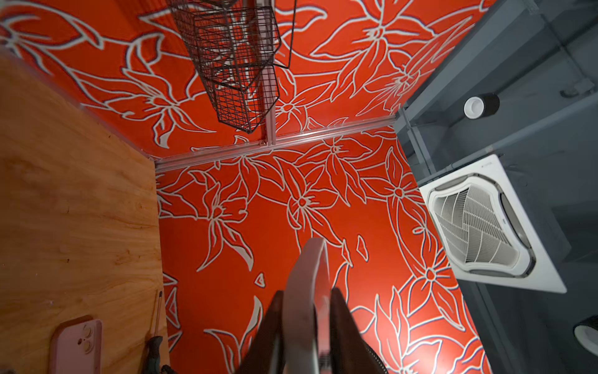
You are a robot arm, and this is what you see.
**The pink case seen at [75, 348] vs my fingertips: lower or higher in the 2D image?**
lower

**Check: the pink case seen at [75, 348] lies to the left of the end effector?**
yes

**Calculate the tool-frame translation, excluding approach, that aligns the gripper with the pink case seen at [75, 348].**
left 33.9 centimetres, then down 26.4 centimetres

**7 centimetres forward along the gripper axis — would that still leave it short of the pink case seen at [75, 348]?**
yes

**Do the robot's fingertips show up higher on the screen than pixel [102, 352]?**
yes

